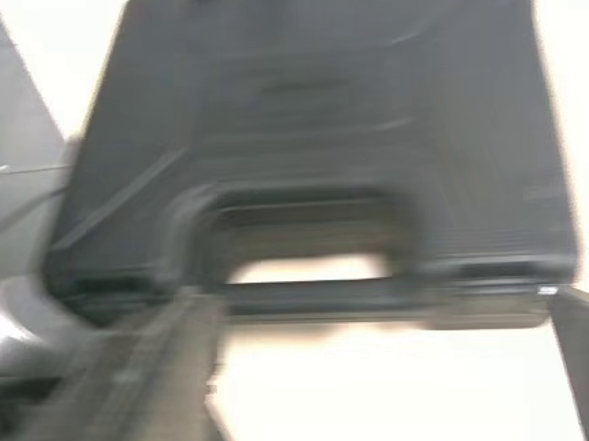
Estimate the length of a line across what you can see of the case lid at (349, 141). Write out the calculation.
True size ≈ 19.7 cm
Endpoints: (85, 141), (556, 141)
Apparent size = 556 - 85 = 471 px
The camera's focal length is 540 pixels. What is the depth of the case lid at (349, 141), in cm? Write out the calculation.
Distance from the camera = focal length · true size / apparent size = 540 · 19.7 / 471 = 22.6 cm
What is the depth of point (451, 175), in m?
0.202
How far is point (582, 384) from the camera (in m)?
0.088
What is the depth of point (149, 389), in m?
0.066
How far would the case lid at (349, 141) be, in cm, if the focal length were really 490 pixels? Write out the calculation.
Distance from the camera = focal length · true size / apparent size = 490 · 19.7 / 471 = 20.5 cm
